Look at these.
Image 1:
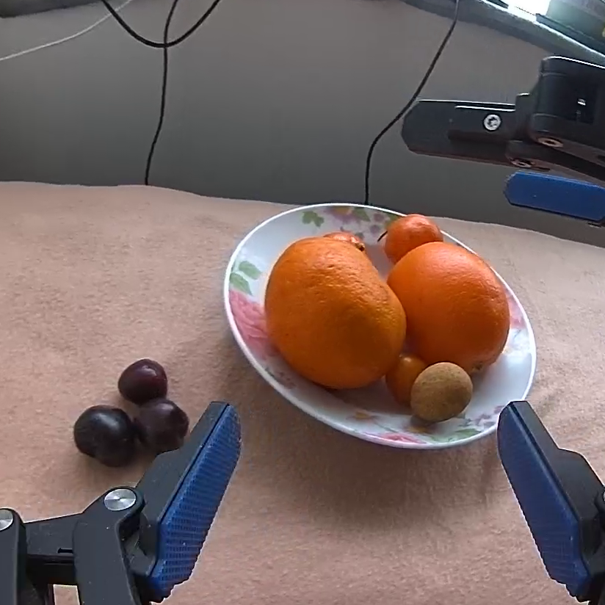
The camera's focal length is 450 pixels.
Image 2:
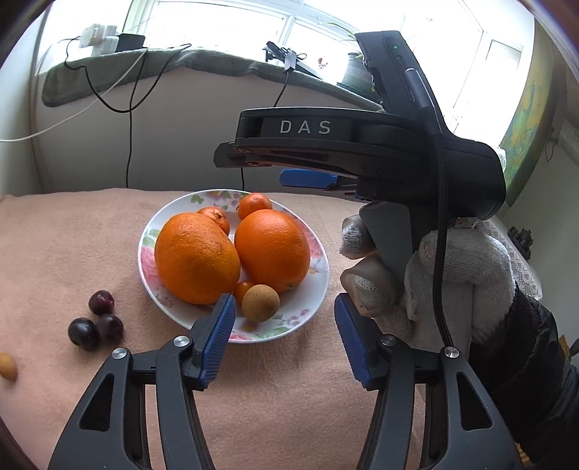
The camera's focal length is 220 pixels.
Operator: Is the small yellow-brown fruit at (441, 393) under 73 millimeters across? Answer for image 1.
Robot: Yes
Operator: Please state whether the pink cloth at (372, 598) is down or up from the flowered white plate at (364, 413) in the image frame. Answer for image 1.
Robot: down
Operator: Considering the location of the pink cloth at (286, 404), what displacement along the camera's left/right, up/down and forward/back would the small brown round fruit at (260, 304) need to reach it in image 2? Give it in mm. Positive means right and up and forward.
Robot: (+19, -78, -17)
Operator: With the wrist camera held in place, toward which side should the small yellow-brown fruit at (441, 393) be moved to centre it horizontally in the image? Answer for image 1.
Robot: left
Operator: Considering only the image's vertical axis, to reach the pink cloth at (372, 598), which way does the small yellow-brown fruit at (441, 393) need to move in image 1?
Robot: down
